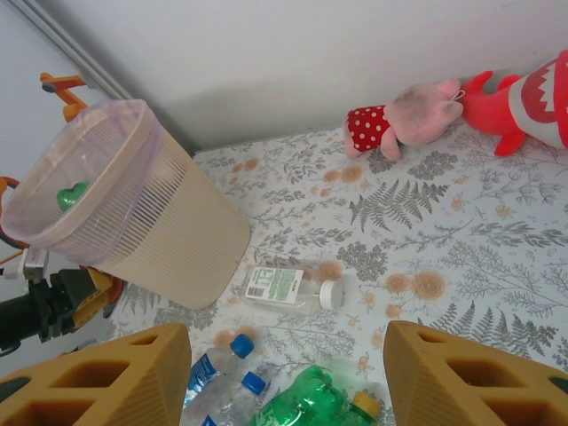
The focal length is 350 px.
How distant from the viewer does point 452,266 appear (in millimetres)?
456

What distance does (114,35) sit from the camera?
0.77 metres

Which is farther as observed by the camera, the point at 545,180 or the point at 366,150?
the point at 366,150

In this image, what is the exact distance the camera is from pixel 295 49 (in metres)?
0.65

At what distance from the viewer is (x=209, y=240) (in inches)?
22.41

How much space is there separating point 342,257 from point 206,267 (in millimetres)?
225

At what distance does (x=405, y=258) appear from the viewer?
19.46 inches

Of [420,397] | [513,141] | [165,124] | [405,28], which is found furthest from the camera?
[165,124]

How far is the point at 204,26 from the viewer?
2.194ft

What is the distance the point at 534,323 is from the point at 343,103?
510mm

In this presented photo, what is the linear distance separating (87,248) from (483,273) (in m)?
0.50

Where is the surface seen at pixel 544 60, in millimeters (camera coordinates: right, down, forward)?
(401, -234, 536)

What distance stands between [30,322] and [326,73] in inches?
24.50

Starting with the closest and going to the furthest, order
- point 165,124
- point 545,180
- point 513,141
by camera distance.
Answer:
point 545,180
point 513,141
point 165,124

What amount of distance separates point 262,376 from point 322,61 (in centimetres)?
55.1

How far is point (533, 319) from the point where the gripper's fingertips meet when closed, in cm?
40.5

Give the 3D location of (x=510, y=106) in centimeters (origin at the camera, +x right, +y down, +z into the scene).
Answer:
(30.5, -14.3, 46.7)

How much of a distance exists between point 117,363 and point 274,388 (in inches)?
18.28

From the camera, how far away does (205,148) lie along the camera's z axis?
1030 mm

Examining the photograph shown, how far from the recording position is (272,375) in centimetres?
49.4

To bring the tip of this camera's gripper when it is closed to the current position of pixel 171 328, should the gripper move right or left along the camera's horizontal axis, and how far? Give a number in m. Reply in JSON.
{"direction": "left", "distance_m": 0.028}

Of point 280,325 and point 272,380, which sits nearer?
point 272,380

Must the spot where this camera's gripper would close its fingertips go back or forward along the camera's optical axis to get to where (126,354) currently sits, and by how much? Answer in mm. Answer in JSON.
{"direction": "back", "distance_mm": 21}

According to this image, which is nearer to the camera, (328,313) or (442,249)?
(442,249)

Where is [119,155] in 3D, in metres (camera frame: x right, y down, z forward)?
(-0.201, -0.068, 0.422)

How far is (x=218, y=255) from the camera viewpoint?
59.3 centimetres

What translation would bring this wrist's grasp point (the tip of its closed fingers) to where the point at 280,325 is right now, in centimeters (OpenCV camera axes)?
(-0.7, 13.8, 43.9)
